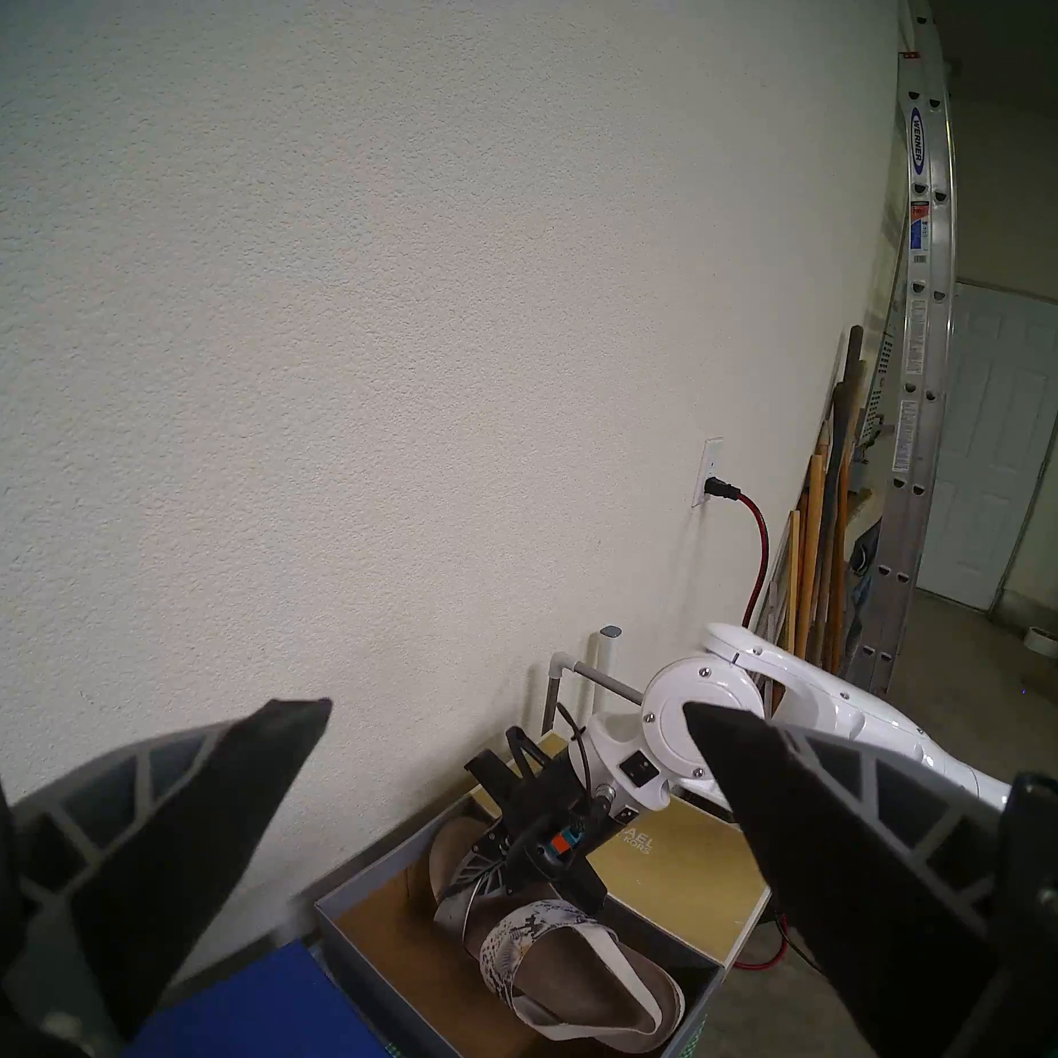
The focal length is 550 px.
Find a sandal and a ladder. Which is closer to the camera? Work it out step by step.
Sandal: at (555, 963), depth ≈ 37.2 cm
Ladder: at (876, 628), depth ≈ 190.6 cm
Comparison: 37.2 < 190.6
Closer to the camera: sandal
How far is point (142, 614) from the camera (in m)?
0.31
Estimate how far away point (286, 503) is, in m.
0.36
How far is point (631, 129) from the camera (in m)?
0.49
